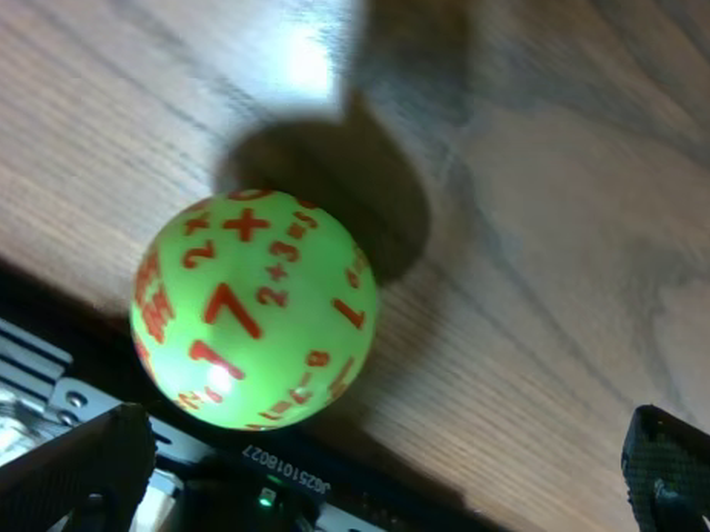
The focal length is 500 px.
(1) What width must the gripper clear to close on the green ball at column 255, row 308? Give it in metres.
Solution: roughly 0.062 metres
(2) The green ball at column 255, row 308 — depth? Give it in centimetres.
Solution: That's 11.5 centimetres.
